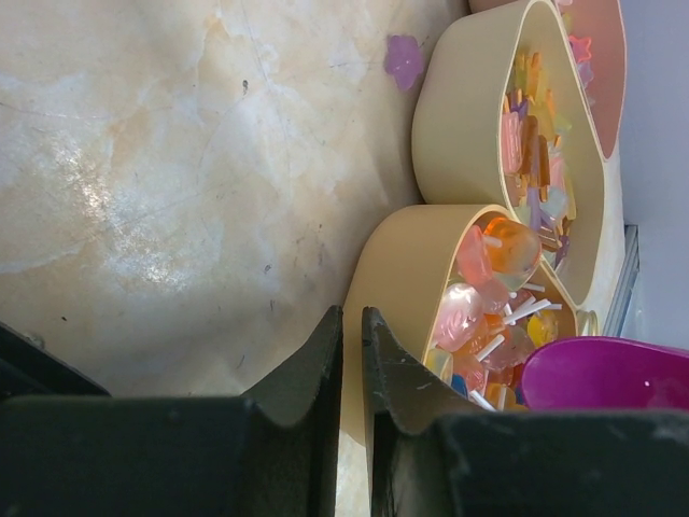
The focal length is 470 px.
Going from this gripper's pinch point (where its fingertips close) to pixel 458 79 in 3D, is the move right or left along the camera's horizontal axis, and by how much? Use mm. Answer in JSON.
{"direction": "right", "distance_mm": 42}

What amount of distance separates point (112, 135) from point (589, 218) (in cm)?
30.5

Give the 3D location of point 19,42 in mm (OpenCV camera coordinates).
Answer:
(-65, -43, 94)

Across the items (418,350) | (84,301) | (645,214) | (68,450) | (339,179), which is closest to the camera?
(68,450)

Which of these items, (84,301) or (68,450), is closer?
(68,450)

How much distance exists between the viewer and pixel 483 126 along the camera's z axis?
17.1cm

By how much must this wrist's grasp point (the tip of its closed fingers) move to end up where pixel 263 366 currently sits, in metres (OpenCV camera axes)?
(-0.029, 0.015, 0.000)

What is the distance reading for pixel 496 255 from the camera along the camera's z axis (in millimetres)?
173

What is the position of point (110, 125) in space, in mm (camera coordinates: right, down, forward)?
(-54, -31, 108)

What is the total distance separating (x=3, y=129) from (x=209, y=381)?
3.11 inches

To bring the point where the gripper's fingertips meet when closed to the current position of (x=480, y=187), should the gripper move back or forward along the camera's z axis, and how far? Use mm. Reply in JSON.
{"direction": "forward", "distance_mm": 30}

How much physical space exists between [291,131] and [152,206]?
53 mm

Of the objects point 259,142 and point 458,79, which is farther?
point 458,79

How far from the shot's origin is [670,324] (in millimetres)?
749

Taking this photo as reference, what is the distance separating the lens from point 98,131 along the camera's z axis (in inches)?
4.18

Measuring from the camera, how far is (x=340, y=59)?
0.17m

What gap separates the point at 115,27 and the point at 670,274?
80.5 cm

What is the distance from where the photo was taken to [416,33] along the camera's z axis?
20.1 cm

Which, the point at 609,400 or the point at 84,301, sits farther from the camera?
the point at 609,400

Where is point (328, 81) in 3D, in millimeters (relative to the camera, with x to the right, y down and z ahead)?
(-5, -62, 162)

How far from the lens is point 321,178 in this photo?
163mm

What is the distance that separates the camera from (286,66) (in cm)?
14.7

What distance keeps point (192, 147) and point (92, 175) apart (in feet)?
0.09

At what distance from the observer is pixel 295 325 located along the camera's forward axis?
0.521 ft

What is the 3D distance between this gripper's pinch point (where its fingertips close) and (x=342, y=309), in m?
0.02

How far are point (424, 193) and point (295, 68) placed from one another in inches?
3.15

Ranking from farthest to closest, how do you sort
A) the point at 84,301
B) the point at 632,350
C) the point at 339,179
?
the point at 632,350
the point at 339,179
the point at 84,301
